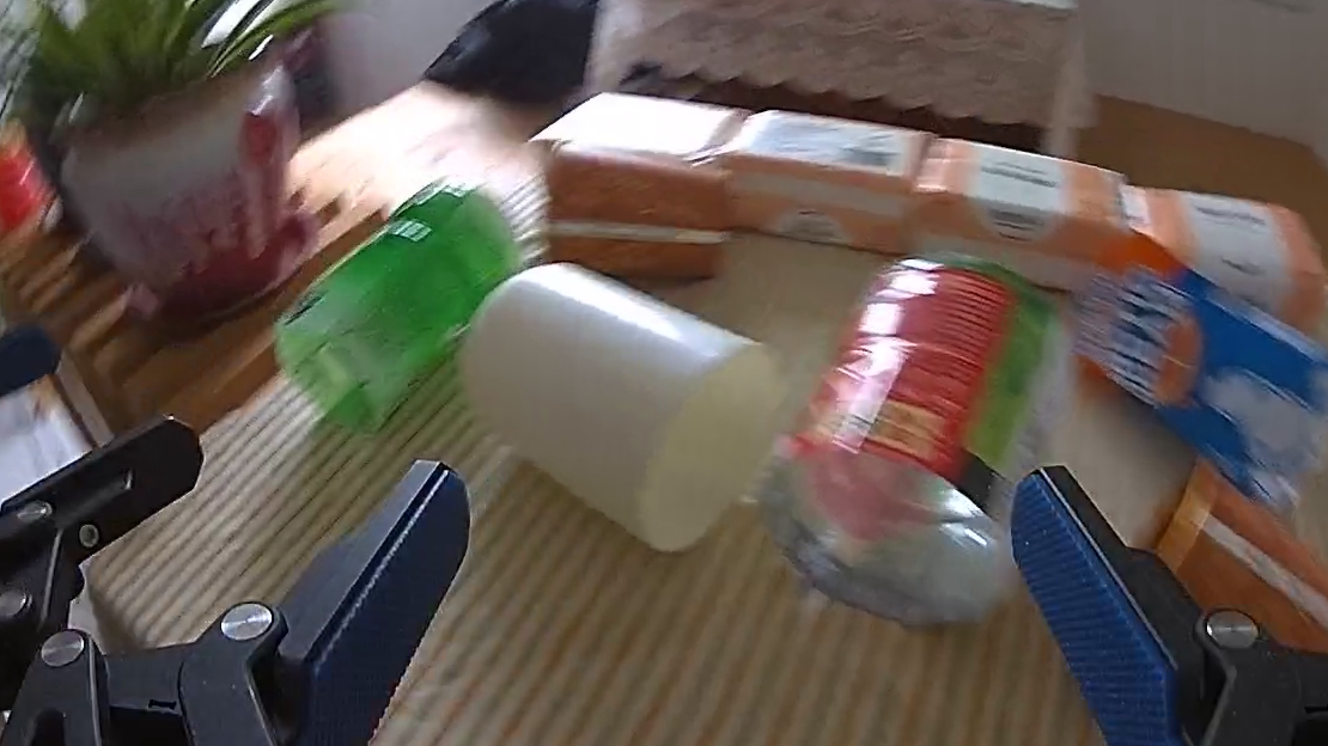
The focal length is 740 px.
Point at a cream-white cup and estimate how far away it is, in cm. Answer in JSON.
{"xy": [650, 410], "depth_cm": 20.9}
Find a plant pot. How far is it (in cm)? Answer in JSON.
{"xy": [178, 189], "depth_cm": 32.1}
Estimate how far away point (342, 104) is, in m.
2.569
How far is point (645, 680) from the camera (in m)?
0.201
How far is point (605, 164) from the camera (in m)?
0.353
